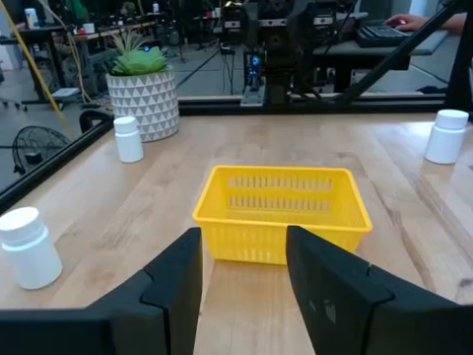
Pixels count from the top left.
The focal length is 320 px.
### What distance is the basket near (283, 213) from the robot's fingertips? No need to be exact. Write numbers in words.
twenty-seven centimetres

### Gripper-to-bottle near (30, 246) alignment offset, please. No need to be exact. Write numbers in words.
eighteen centimetres to the left; ten centimetres down

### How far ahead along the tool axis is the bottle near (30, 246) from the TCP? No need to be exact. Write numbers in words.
fifteen centimetres

